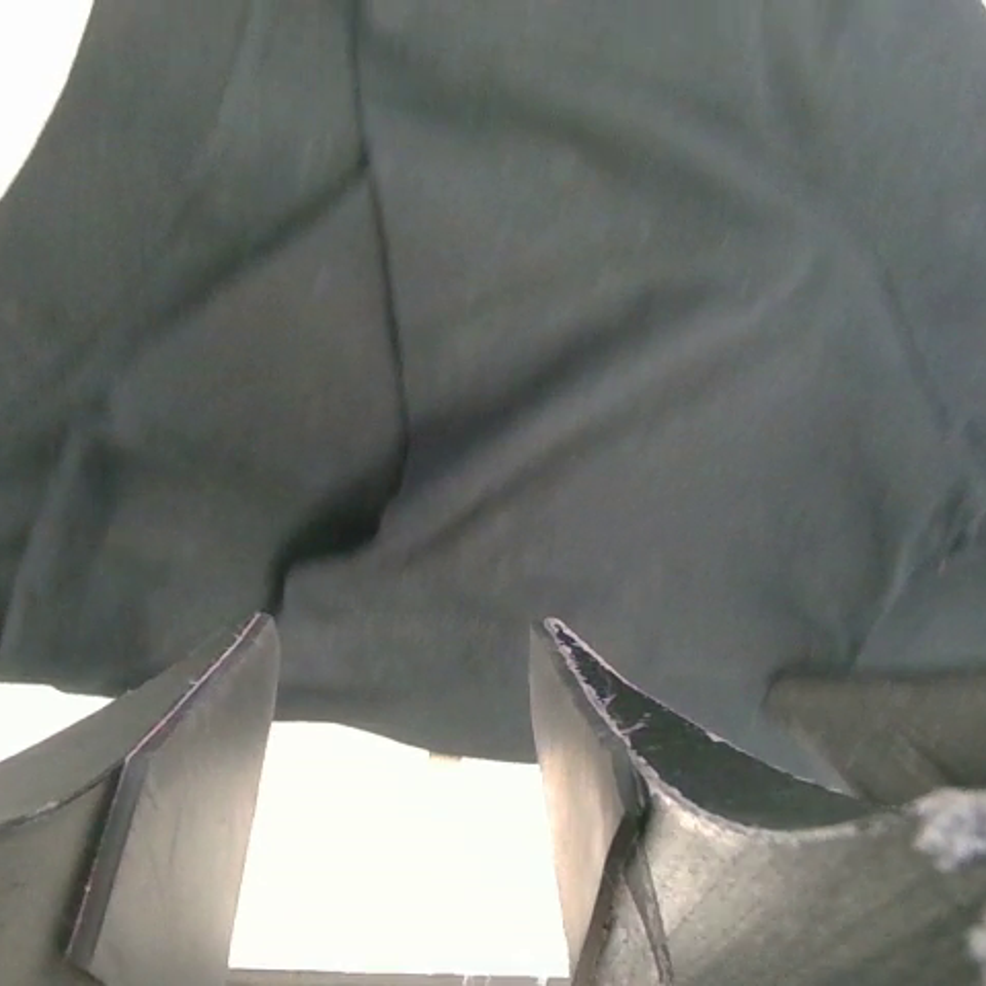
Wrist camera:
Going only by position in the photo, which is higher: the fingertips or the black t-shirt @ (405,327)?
The black t-shirt @ (405,327).
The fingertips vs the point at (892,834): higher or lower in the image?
Higher.
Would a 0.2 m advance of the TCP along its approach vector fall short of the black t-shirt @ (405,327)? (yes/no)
No.
